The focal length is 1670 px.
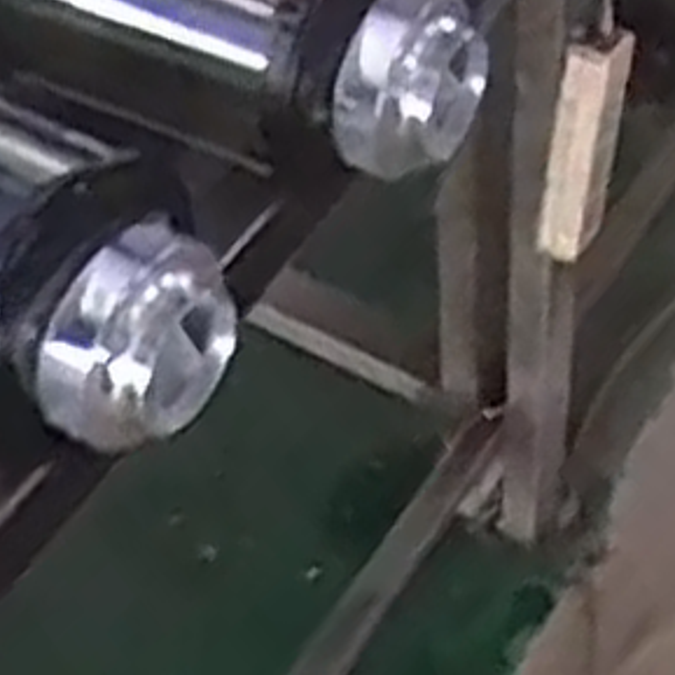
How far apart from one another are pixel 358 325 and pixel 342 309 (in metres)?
0.02

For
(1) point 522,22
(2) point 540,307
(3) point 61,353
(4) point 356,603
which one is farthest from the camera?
(4) point 356,603

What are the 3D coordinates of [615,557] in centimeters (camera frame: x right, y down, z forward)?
(27.3, 21.5, 165.1)

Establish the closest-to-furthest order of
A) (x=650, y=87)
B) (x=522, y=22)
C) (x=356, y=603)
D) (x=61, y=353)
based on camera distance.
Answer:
1. (x=61, y=353)
2. (x=522, y=22)
3. (x=356, y=603)
4. (x=650, y=87)

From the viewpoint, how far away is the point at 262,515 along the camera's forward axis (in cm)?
166.9

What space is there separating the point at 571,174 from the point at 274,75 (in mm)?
479

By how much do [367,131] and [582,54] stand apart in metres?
0.42

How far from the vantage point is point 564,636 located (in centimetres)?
160.1

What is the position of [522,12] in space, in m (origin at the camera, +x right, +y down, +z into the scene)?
(0.127, -0.224, 1.141)

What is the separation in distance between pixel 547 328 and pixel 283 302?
1.004 feet

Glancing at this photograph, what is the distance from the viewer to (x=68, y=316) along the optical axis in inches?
27.51

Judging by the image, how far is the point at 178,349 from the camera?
741 mm

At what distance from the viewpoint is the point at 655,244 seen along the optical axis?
6.582 ft

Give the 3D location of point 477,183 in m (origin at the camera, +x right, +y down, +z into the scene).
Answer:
(0.113, -0.124, 1.337)

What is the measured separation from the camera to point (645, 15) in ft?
6.50

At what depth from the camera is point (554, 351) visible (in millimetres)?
1431

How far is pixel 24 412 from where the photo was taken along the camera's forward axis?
71.5cm

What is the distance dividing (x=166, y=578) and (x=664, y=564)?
483 mm

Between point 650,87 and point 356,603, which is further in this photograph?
point 650,87

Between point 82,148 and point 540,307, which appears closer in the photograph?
point 82,148

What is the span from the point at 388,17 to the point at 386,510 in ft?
3.08

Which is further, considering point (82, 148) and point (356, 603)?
point (356, 603)

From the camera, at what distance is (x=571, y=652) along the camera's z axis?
1.59 metres
